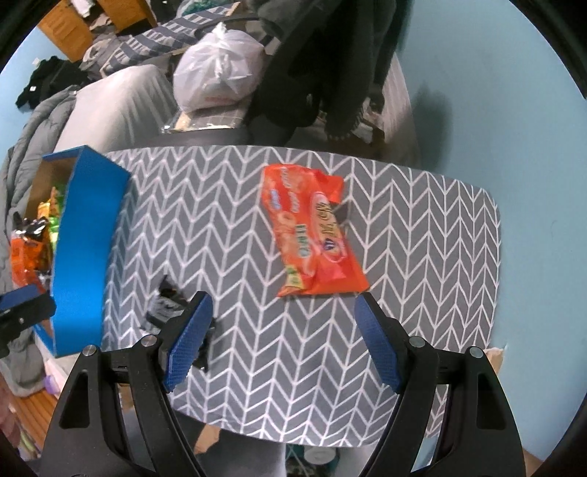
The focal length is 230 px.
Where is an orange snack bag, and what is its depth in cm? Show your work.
Pixel: (312, 231)
Opposite edges: (300, 166), (323, 294)
Size in pixels = √((323 - 300)² + (294 - 166)²) = 130 px
Actual size ≈ 13.3 cm
Distance from the camera = focal length × actual size / size in pixels = 230 × 13.3 / 130 = 23.5 cm
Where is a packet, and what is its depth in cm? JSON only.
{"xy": [165, 304], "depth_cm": 22.5}
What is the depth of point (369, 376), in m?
0.219
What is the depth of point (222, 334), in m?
0.246
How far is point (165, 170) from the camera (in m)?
0.292
